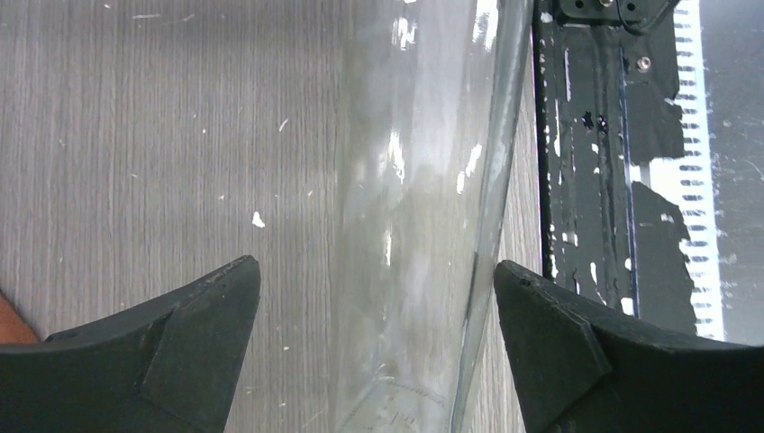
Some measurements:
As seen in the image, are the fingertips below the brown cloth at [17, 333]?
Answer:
No.
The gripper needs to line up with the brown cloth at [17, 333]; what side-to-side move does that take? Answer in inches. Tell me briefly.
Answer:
Best guess: 8.1 inches left.
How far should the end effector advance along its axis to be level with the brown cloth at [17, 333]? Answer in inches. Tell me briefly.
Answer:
Still 0.4 inches.
